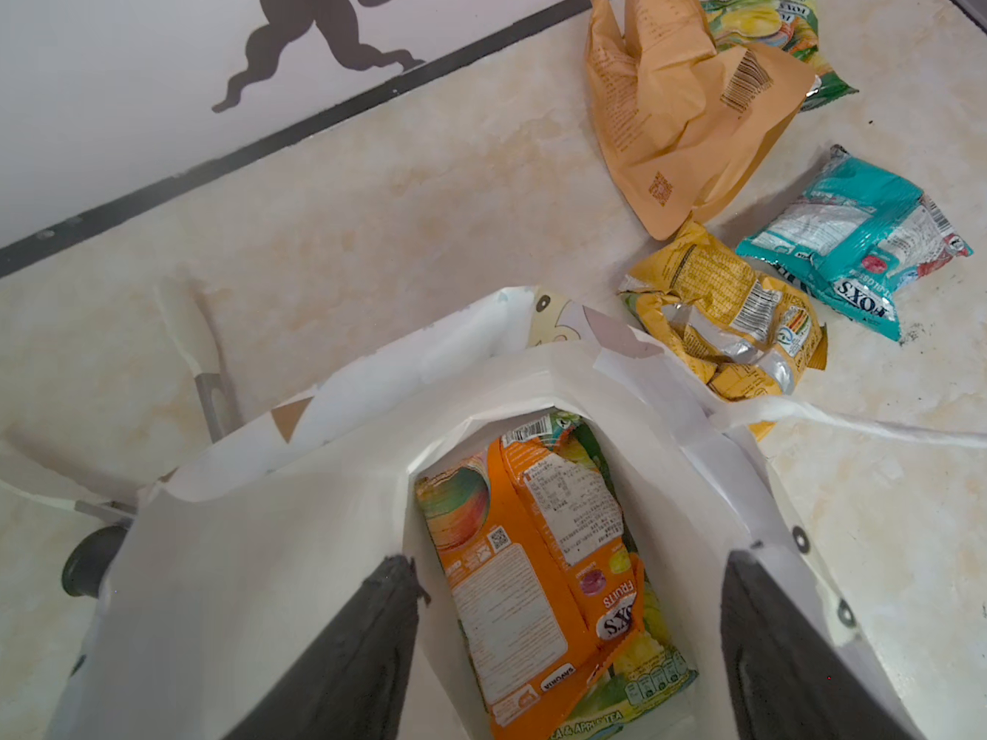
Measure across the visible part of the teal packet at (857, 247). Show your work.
True size ≈ 12.0 cm
Opposite edges: (815, 297), (912, 183)
Size in pixels = √((912 - 815)² + (297 - 183)²) = 150 px
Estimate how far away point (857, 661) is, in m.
0.106
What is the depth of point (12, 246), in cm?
45.7
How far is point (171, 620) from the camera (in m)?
0.128
